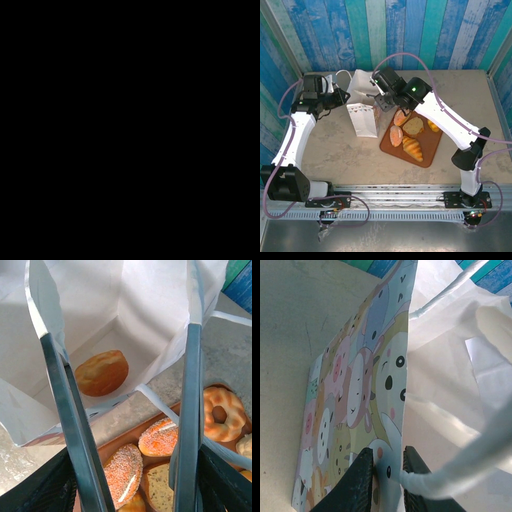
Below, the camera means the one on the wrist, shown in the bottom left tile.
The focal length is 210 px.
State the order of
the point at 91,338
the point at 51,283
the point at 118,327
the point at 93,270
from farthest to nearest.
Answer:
the point at 118,327, the point at 91,338, the point at 93,270, the point at 51,283

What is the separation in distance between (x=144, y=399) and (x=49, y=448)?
0.621 ft

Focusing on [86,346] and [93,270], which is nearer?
[93,270]

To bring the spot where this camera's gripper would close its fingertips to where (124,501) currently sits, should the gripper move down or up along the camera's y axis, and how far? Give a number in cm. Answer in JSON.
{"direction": "down", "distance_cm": 14.4}

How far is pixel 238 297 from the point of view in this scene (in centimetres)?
48.4

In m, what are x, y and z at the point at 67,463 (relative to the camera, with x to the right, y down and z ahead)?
(-0.023, 0.030, 0.081)

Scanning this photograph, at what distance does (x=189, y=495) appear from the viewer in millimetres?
70

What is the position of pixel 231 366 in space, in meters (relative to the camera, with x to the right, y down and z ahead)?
(0.228, -0.042, 0.437)

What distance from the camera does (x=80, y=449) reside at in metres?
0.079

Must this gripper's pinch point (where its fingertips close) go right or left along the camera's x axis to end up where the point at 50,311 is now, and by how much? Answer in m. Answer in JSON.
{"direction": "left", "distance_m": 0.054}

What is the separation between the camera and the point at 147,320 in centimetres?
31.9

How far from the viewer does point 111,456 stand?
13.42 inches

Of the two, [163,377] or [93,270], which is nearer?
[93,270]

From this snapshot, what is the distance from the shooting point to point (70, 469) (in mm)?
84

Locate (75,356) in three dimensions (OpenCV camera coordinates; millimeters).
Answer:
(-89, -52, 364)

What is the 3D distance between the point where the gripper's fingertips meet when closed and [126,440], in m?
0.280

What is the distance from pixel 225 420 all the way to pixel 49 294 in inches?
14.80

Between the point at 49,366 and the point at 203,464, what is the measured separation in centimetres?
8.1

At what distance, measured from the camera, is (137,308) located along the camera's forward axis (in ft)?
1.019

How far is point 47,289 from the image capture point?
147 mm

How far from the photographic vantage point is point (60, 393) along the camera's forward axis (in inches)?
3.59

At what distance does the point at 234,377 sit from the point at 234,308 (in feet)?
0.568

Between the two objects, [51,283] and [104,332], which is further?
[104,332]

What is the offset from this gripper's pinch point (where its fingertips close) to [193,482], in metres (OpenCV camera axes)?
(0.019, 0.002, -0.024)

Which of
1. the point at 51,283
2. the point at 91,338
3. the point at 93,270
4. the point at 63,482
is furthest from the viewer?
the point at 91,338

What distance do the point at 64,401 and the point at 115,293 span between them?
25.3 centimetres

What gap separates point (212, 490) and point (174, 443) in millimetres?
266
